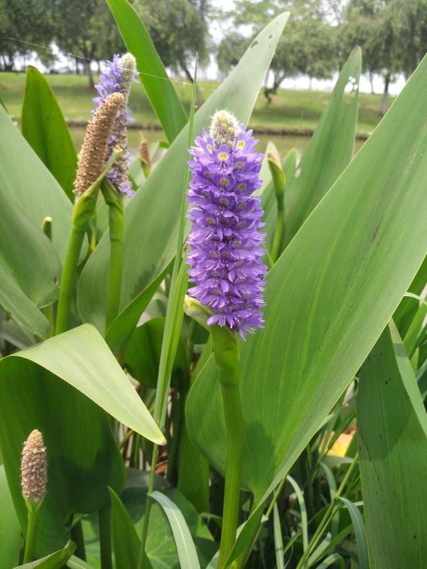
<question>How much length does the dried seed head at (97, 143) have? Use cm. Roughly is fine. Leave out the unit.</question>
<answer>6</answer>
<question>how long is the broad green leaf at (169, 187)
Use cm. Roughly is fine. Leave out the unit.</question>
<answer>23</answer>
